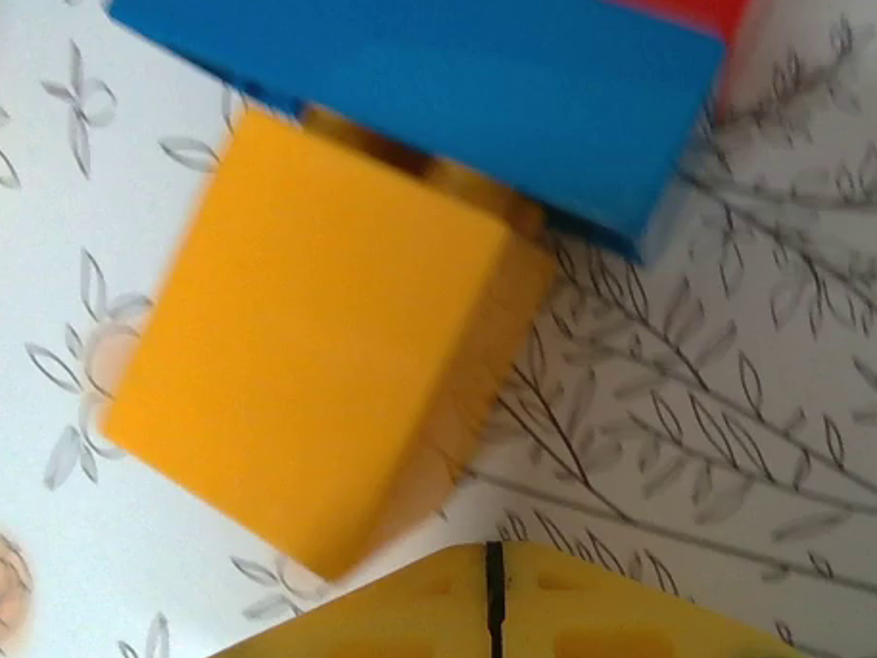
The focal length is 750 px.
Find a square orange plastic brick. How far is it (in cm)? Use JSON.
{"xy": [340, 323], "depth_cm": 7.2}
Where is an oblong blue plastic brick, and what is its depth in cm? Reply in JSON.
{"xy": [567, 93], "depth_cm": 6.8}
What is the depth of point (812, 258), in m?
0.09
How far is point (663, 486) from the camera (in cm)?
9.4
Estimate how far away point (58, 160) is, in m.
0.12
